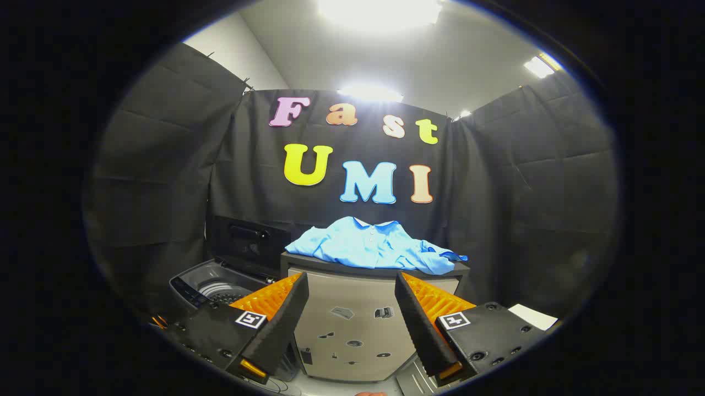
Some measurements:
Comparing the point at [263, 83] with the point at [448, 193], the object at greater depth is the point at [263, 83].
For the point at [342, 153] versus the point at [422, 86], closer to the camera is the point at [342, 153].
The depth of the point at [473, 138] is 1141mm.
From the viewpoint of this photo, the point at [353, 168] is 1185mm away.
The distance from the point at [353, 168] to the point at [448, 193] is 721mm.
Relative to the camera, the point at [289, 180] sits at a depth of 1129mm.
